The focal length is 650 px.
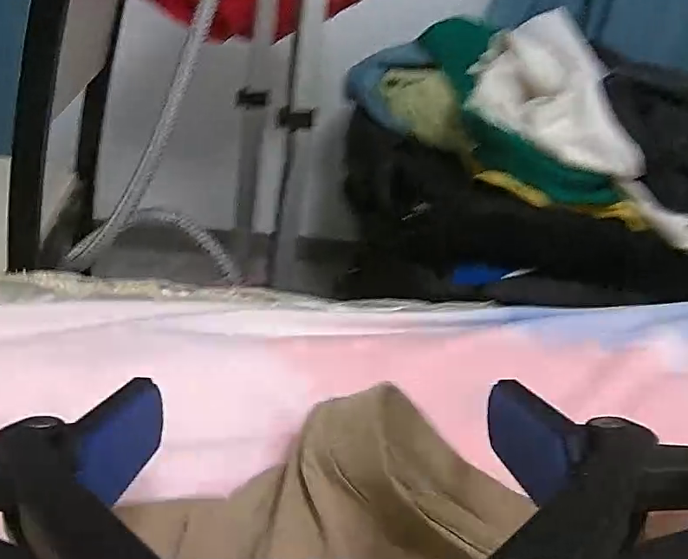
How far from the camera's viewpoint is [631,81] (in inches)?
39.99

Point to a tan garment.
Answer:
(374, 479)

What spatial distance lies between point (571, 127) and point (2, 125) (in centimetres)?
124.9

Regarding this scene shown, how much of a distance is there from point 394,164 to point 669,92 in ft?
1.680

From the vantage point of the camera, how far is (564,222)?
97.2cm

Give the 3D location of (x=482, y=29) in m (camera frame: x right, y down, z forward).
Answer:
(0.269, -0.475, 1.163)

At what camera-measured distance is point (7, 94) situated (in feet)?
4.370

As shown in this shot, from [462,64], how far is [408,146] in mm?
194

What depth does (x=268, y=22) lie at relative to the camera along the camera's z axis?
98.0 centimetres

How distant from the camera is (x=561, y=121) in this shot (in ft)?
3.168

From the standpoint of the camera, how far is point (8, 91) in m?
1.330

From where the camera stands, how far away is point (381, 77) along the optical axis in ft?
3.967

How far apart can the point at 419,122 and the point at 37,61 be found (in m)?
0.700

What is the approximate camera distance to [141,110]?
1.365 meters

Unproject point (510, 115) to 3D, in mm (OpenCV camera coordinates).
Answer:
(265, -256, 982)
